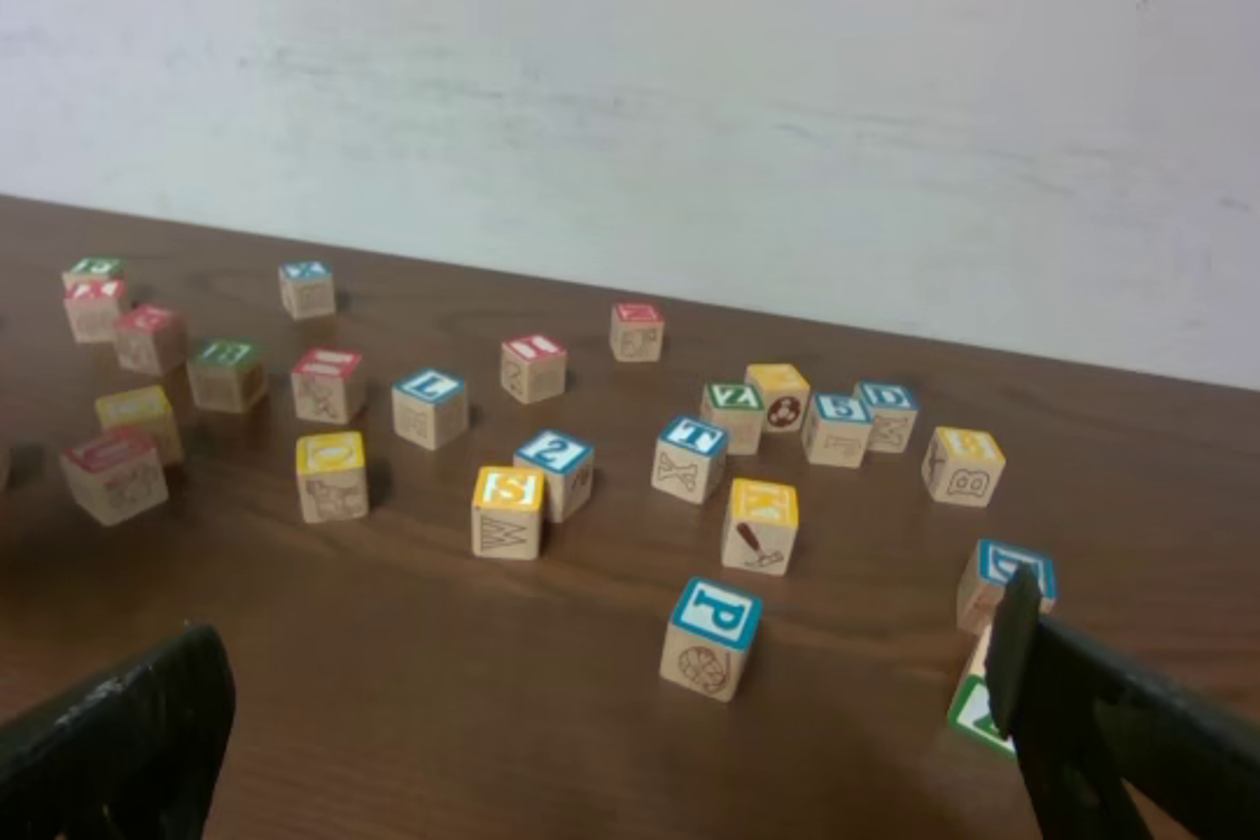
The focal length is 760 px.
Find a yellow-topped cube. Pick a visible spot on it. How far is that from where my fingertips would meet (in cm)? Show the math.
Where the fingertips would meet: pixel (605, 695), depth ~ 9.5 cm
Yellow-topped cube: pixel (512, 486), depth ~ 34.6 cm
Ahead = object depth - fingertip depth = 34.6 - 9.5 = 25.1 cm
Right of the fingertips ~ -4.3 cm
Down from the fingertips ~ -0.3 cm
Straight-line distance = sqrt(ahead**2 + right**2 + down**2) = sqrt(25.1**2 + (-4.3)**2 + (-0.3)**2) = 25.5 cm
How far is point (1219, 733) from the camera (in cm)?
6.5
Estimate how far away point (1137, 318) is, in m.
0.557
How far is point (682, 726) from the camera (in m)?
0.283
